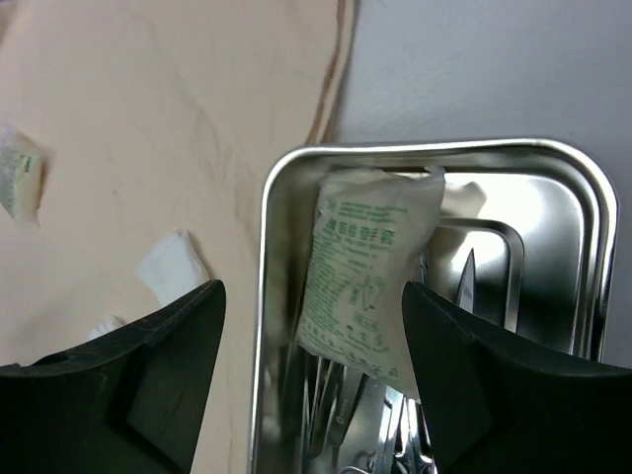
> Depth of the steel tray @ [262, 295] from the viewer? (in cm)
21.7
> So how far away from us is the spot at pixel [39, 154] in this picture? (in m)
0.434
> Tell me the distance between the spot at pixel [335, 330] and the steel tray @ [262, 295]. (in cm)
4.9
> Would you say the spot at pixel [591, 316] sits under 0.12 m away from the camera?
nope
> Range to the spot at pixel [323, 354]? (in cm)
21.6
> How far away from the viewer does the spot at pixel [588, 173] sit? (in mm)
136
